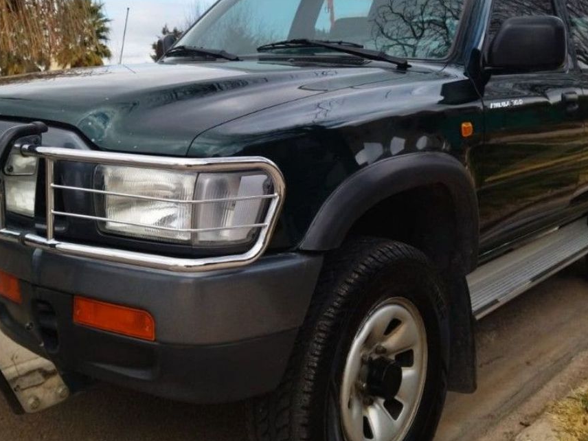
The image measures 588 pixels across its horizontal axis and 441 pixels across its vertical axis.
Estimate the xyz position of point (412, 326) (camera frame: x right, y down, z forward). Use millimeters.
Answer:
(397, 356, 2760)

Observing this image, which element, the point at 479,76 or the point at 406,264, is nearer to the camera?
the point at 406,264

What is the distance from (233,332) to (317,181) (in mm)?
502

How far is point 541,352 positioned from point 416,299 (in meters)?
1.81

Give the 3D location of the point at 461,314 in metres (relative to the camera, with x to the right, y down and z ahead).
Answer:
(0.62, 0.35, 3.03)

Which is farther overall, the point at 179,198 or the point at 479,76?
the point at 479,76

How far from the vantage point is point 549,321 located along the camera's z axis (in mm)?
4814

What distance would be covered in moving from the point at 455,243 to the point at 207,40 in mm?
1665

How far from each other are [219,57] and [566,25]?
197cm

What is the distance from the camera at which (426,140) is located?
9.23 feet

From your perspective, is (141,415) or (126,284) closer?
(126,284)

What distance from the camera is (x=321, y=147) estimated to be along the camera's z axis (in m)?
2.35

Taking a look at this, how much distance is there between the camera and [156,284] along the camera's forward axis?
6.72 ft

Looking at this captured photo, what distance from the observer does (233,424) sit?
333 cm

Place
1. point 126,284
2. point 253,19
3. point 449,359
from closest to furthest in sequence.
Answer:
point 126,284 → point 449,359 → point 253,19

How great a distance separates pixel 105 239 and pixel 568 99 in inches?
105

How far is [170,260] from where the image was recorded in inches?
80.7

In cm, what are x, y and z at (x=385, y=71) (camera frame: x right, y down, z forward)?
(34, -55, 305)

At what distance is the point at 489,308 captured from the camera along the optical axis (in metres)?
3.31

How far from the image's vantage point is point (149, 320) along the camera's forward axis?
208 cm

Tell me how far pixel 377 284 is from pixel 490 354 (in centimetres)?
193

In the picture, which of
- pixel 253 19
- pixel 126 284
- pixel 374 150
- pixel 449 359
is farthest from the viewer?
pixel 253 19

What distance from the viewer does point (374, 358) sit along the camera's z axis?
262 cm
